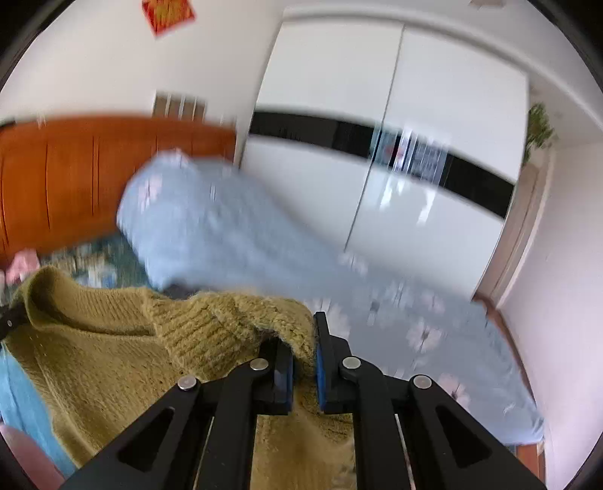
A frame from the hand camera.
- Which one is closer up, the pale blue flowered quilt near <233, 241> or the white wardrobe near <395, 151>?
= pale blue flowered quilt
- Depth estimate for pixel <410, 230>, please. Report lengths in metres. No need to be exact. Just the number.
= 1.4
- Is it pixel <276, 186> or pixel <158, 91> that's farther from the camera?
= pixel <276, 186>
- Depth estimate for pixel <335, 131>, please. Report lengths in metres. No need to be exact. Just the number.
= 1.4
